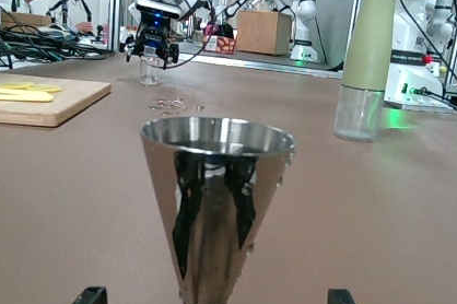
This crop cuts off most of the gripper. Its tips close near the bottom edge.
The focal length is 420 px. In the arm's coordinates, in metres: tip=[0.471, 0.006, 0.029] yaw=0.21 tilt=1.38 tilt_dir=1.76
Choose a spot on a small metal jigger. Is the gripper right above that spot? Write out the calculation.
Small metal jigger: pixel (215, 168)
Where the gripper would land: (218, 300)
Offset right in the image: about -0.004 m
Offset up in the image: about -0.037 m (measured in the arm's xy plane; from this camera angle, the point appears above the landing spot)
Image right, in the arm's axes = (cos(yaw), sin(yaw)) = (cos(0.21), sin(0.21)) = (0.978, 0.208)
Image up, in the arm's axes = (-sin(yaw), cos(yaw)) = (-0.208, 0.978)
Move = offset right * image right + offset up * image up = -0.004 * (0.978, 0.208) + (-0.037) * (-0.208, 0.978) = (0.004, -0.037) m
Target = tip + move = (0.471, 0.006) + (0.004, -0.037) = (0.475, -0.031) m
Length of the move = sqrt(0.004^2 + (-0.037)^2) = 0.037 m
Lined up (within 0.02 m)? 0.037 >= 0.02, so no
